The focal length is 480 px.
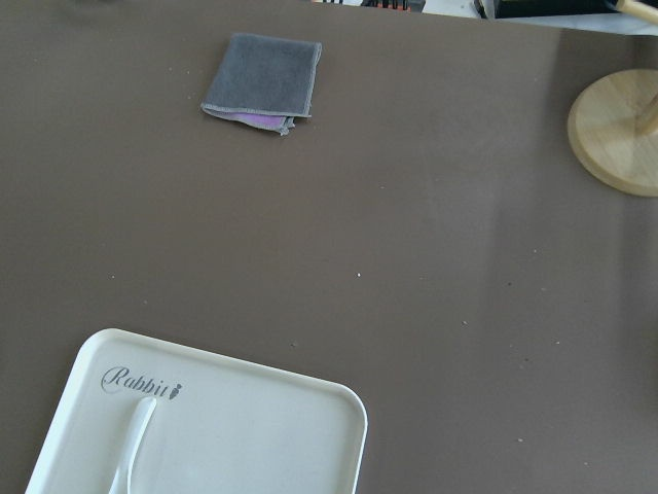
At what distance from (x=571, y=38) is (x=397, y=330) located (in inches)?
15.74

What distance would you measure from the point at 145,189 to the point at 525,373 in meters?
0.460

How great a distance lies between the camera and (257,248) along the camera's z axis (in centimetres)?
52.1

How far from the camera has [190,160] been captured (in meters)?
0.572

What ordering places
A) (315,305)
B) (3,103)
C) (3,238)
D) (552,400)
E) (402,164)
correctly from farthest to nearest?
1. (3,103)
2. (3,238)
3. (402,164)
4. (315,305)
5. (552,400)

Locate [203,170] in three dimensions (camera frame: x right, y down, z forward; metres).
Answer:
(-0.151, -0.089, 0.565)

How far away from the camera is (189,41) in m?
0.636

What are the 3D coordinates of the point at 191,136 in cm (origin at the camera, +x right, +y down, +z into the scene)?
(-17.0, -13.4, 58.4)

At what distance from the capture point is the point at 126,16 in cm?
66.8

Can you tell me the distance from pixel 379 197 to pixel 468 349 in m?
0.183

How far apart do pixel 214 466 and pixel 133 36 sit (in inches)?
22.12

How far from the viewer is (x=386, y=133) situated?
0.546m

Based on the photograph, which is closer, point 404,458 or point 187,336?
point 404,458

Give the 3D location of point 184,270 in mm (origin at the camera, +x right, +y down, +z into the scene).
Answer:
(-161, 27, 525)

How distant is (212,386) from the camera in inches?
18.68

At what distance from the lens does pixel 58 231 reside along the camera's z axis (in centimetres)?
56.5

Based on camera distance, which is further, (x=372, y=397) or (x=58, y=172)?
(x=58, y=172)

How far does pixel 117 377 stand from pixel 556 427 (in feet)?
1.402

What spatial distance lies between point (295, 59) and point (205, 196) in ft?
0.672

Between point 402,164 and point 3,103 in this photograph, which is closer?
point 402,164

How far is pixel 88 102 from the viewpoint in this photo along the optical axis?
24.62 inches

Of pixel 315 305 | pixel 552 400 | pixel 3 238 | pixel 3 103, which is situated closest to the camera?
pixel 552 400

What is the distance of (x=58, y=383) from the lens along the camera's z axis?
501 mm
